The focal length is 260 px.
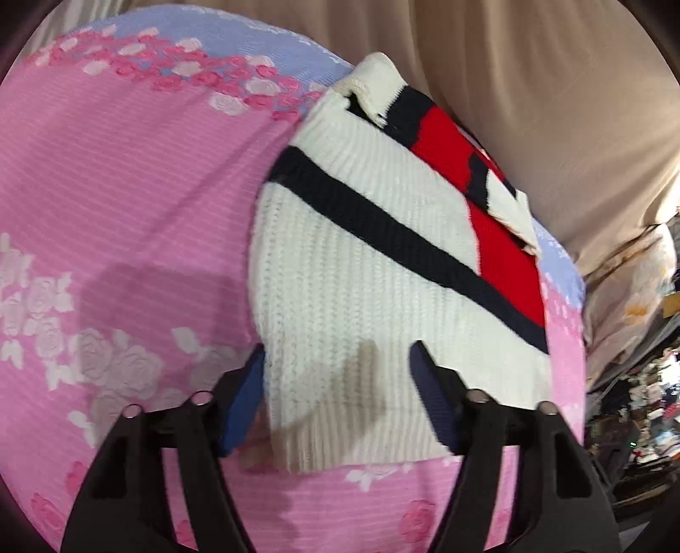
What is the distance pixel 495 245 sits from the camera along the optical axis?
308 mm

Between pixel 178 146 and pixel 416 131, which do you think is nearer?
pixel 178 146

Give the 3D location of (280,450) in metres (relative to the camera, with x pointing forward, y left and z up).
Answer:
(0.100, 0.028, -0.082)

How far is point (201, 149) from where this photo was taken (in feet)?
0.466

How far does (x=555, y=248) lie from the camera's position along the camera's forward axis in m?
0.517

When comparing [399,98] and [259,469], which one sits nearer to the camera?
[259,469]

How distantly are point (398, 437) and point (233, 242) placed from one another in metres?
0.145

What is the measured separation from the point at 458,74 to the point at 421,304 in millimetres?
476

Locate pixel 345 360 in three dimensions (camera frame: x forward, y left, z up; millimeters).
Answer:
(133, -3, -45)

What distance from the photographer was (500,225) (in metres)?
0.350

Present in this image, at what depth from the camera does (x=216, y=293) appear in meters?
0.117

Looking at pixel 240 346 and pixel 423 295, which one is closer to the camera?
pixel 240 346

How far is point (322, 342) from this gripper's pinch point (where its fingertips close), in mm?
9

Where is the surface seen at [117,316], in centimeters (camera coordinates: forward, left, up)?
(8.5, 10.1, -1.8)

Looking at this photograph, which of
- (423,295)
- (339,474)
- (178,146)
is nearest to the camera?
(339,474)

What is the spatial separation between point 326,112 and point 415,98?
0.197m

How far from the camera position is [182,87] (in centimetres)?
15.3

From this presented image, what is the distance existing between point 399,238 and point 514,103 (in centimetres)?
45.6

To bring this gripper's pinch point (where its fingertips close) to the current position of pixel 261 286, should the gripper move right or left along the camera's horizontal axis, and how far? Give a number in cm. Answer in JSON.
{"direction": "left", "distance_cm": 3.9}

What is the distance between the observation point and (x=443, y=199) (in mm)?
268

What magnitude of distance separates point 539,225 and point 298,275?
2.227 feet

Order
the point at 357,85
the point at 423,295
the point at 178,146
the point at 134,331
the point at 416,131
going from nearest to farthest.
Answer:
the point at 134,331
the point at 178,146
the point at 423,295
the point at 357,85
the point at 416,131

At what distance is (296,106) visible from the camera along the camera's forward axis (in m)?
0.214

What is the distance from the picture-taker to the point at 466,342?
7.69 inches

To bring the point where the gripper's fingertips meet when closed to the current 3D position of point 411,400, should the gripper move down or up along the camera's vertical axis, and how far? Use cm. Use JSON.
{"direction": "down", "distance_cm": 4.0}

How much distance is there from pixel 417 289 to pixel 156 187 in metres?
0.185

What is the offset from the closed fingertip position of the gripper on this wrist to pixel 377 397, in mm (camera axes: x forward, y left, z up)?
(1, -21, -32)
